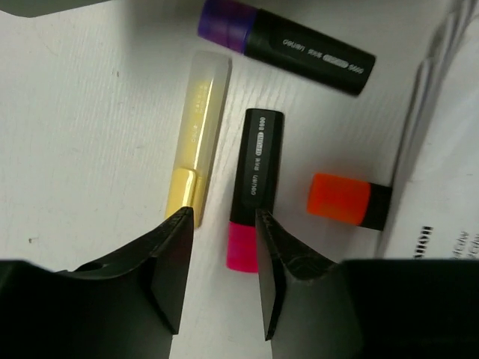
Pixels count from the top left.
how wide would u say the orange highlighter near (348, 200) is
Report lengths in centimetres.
2.7
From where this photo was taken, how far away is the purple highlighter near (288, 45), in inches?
6.6
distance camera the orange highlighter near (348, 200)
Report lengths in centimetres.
17.3
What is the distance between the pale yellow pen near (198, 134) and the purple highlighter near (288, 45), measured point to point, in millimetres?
75
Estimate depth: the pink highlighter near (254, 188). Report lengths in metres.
0.182
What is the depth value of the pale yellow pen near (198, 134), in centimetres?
18.6
